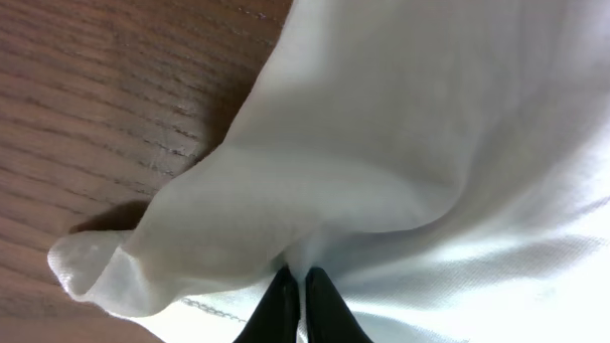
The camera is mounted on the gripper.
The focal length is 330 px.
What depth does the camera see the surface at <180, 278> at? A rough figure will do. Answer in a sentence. In camera coordinates, the surface at <180, 278> has a depth of 4in.
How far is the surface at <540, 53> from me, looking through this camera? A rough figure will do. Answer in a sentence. The camera sees the surface at <540, 53> at a depth of 3in.
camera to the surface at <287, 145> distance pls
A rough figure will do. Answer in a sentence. The scene depth at the surface at <287, 145> is 3in.
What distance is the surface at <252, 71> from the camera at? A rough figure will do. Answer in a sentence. Looking through the camera, the surface at <252, 71> is about 3in away.
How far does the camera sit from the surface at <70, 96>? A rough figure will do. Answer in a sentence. From where the picture was taken, the surface at <70, 96> is about 3in away.
